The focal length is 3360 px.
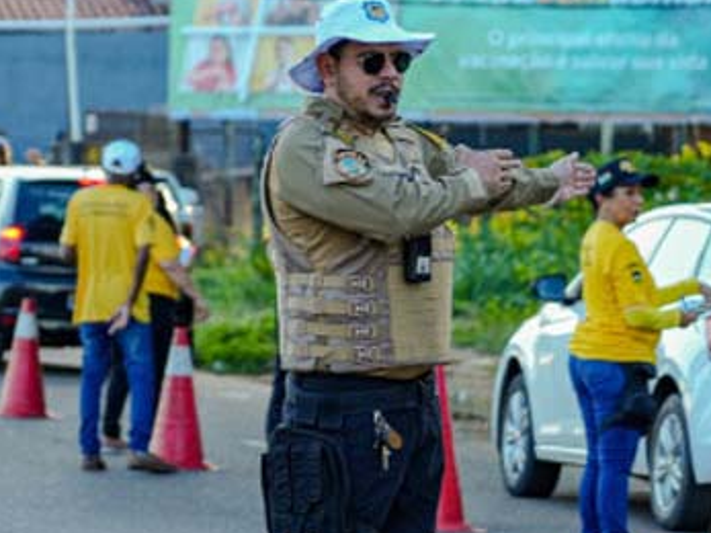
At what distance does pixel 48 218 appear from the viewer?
25.2m

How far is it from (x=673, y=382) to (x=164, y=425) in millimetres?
3637

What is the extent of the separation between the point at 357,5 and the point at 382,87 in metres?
0.20

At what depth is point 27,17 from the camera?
61.5m

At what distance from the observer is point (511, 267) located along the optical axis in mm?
32997

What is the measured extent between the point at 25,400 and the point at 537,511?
5465 mm

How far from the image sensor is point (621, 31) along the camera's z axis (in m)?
46.2

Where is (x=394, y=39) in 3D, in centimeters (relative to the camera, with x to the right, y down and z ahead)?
(9, -51, 760)

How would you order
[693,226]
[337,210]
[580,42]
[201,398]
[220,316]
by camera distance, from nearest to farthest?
[337,210], [693,226], [201,398], [220,316], [580,42]

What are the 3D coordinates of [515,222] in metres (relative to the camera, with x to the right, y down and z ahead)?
(1.63, -0.45, 34.31)

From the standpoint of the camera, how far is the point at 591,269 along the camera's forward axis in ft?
43.3

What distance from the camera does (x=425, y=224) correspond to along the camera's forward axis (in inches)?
294

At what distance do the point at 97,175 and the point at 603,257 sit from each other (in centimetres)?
1168

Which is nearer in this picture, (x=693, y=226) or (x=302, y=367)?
(x=302, y=367)

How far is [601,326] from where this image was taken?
43.3ft

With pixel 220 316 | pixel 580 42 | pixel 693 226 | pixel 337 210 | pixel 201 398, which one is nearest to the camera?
pixel 337 210

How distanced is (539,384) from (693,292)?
3369 mm

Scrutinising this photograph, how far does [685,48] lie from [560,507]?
99.4ft

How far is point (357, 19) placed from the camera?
25.0ft

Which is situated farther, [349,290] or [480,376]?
[480,376]

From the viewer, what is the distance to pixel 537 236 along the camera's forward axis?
33.9 meters

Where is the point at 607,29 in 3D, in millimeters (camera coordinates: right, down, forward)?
(3469, -3259, 46118)

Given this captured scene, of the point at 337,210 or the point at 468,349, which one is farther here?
the point at 468,349
